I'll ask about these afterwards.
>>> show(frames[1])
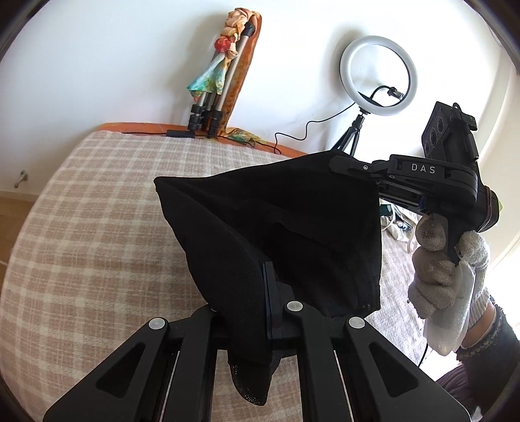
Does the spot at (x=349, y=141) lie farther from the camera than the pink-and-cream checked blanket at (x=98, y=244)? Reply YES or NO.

YES

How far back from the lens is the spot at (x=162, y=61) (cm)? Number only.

32.7

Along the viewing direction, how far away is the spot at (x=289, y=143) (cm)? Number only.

58.0

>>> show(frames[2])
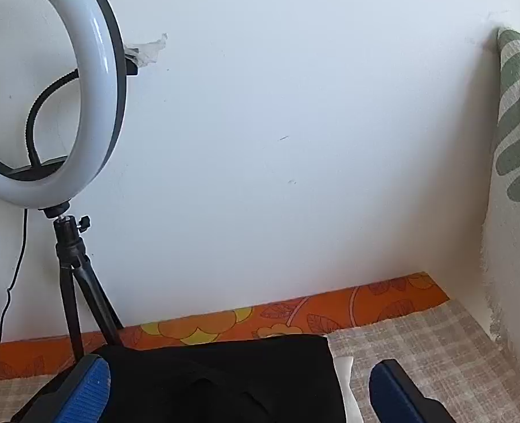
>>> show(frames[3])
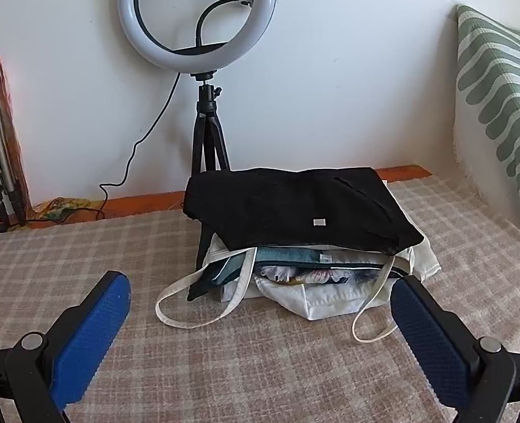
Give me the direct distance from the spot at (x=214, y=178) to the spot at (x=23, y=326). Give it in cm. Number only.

31.1

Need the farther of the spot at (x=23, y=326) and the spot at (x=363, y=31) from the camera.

spot at (x=363, y=31)

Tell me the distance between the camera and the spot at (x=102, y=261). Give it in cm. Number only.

40.3

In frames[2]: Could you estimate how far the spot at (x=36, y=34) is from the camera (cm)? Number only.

27.7

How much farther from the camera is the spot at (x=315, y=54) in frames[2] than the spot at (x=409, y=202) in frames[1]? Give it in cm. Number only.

19.3

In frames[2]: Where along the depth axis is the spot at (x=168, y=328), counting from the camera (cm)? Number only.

45.6

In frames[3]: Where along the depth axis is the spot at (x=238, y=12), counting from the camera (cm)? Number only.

44.6

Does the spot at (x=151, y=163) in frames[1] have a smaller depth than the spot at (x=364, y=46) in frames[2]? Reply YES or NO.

YES

